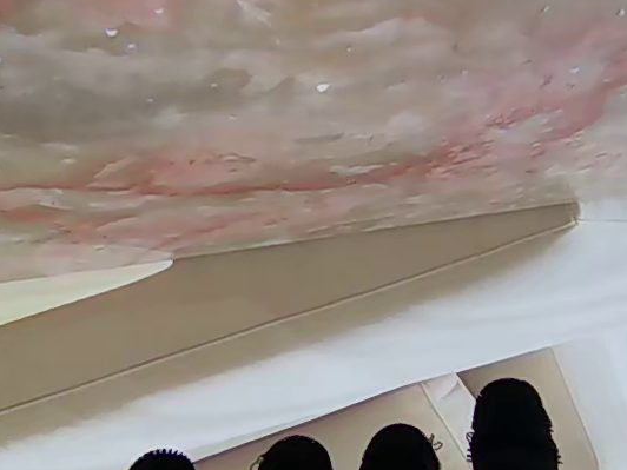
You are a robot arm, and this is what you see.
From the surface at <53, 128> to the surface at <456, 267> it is 36 cm.
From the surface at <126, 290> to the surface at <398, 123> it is 28 cm.
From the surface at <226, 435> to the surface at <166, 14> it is 33 cm.
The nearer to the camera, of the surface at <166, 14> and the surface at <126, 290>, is the surface at <166, 14>.
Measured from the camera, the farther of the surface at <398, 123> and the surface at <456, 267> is the surface at <456, 267>.
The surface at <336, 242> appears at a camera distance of 55 cm.
